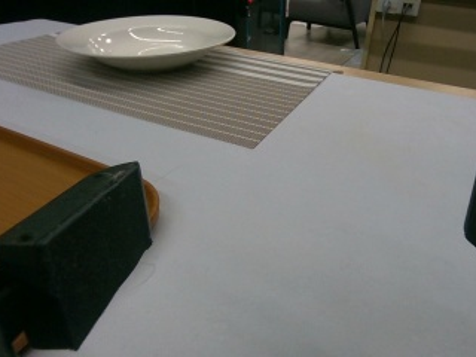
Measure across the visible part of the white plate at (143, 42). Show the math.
Real size ≈ 18.4 cm
Edges: (58, 43), (223, 43)
Size in the image = 223 - 58 = 165 px
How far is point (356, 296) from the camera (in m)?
0.15
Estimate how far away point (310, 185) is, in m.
0.23
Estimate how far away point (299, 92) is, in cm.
35.7
